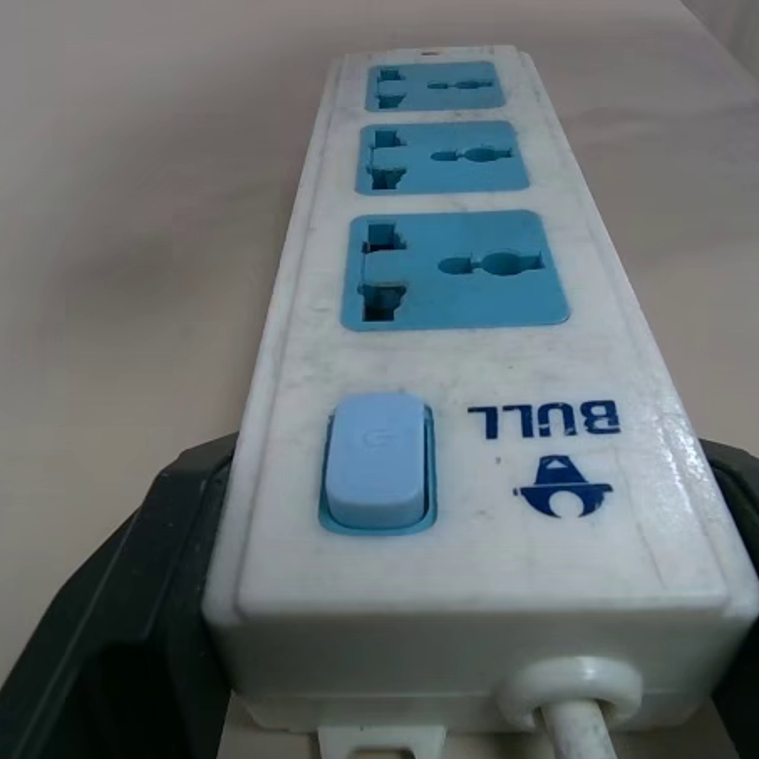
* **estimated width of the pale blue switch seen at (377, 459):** 0.4 inches
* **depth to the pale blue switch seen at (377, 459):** 2.8 inches
